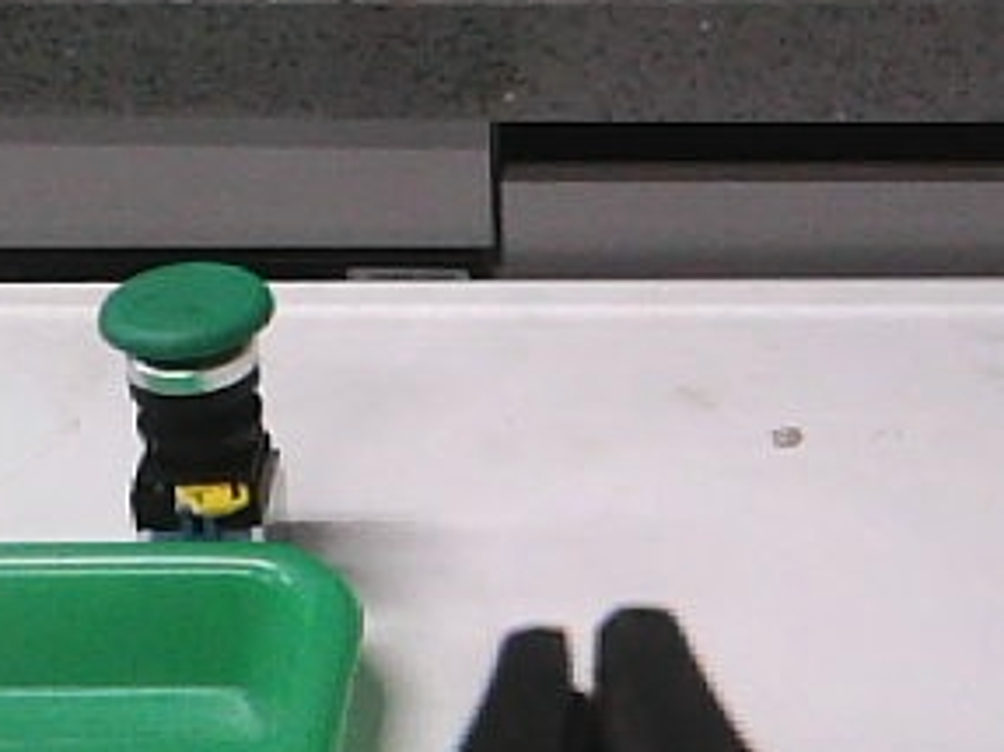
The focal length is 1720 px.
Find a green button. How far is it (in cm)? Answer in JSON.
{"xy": [176, 316], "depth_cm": 38.1}
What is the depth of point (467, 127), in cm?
53.7
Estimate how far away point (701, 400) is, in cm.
49.4
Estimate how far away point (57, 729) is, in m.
0.376
